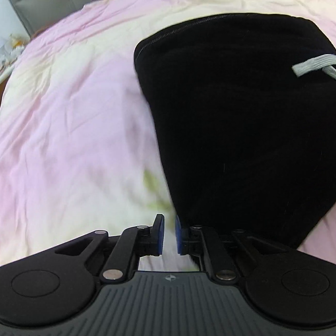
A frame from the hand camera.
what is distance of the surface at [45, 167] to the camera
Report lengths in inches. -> 9.3 in
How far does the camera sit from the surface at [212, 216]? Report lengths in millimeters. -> 137 mm
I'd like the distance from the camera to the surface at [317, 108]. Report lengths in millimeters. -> 144 mm
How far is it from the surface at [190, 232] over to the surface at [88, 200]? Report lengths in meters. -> 0.141 m
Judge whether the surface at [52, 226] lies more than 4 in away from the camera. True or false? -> True
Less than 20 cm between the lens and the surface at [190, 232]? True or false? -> True
